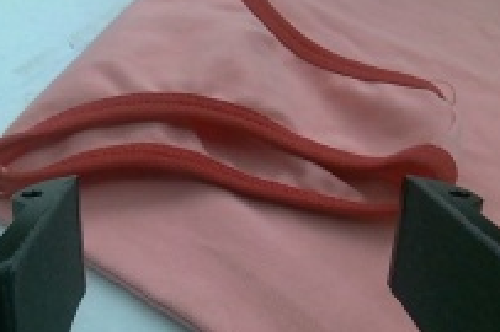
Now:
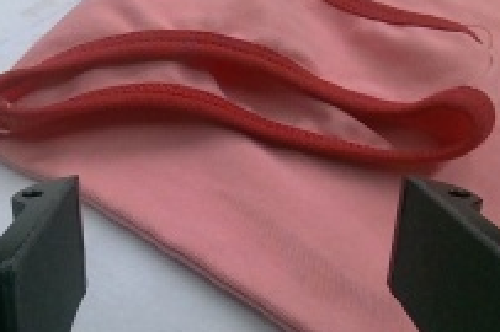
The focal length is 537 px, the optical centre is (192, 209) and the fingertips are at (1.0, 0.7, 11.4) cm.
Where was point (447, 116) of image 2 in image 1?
[414, 171]
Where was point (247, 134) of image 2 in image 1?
[229, 189]
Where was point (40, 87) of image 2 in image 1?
[33, 149]
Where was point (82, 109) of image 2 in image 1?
[73, 169]
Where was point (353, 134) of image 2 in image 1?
[328, 187]
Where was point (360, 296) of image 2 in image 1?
out of view
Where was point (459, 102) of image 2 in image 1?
[423, 160]
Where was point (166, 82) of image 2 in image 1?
[152, 142]
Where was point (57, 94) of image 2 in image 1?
[50, 155]
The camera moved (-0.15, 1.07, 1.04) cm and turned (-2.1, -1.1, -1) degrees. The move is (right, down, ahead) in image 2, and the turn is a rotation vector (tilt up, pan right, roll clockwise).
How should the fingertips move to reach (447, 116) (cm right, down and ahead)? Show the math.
Same point in image 1: (414, 171)
Lens distortion: small
Corrected for the turn = (414, 171) rotated by (2.1, 1.1, 1) degrees = (428, 155)
Parallax in y = 155 - 116 = 39 px
Pixels from centre = 155 - 209 = -54 px
Depth = (focal length × move down - pixels from centre × move ahead) / parallax = (537 × 1.07 - (-54) × 1.04) / 39 = (574.59 - (-56.16)) / 39 = 630.75 / 39 = 16.2 cm
Right of the camera = (x - centre x) × depth / focal length = (447 - 192) × 16.2 / 537 = 7.7 cm
Down from the camera = (y - centre y) × depth / focal length = (116 - 209) × 16.2 / 537 = -2.8 cm
From the fingertips = (right, down, depth) - fingertips = (7.7, -2.8, 16.2) - (1.0, 0.7, 11.4) = (6.7, -3.5, 4.8) cm
Is that point where the fingertips would close? no
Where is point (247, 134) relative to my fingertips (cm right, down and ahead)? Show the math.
Same point in image 1: (229, 189)
Lens distortion: small
Corrected for the turn = (229, 189) rotated by (2.1, 1.1, 1) degrees = (240, 170)
Parallax in y = 170 - 134 = 36 px
Pixels from centre = 170 - 209 = -39 px
Depth = (focal length × move down - pixels from centre × move ahead) / parallax = (537 × 1.07 - (-39) × 1.04) / 36 = (574.59 - (-40.56)) / 36 = 615.15 / 36 = 17.1 cm
Right of the camera = (x - centre x) × depth / focal length = (247 - 192) × 17.1 / 537 = 1.8 cm
Down from the camera = (y - centre y) × depth / focal length = (134 - 209) × 17.1 / 537 = -2.4 cm
From the fingertips = (right, down, depth) - fingertips = (1.8, -2.4, 17.1) - (1.0, 0.7, 11.4) = (0.8, -3.1, 5.7) cm
Is that point where the fingertips would close? no
